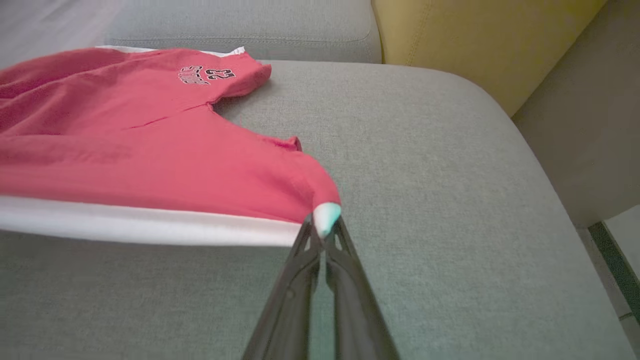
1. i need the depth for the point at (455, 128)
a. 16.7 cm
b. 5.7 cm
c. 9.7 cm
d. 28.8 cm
d
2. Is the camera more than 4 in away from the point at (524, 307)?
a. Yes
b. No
a
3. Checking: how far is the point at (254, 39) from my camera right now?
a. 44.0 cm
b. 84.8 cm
a
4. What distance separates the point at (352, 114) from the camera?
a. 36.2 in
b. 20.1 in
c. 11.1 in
c
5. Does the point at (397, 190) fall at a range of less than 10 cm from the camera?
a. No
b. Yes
a
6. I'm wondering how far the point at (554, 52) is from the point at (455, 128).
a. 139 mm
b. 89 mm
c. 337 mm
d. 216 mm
c
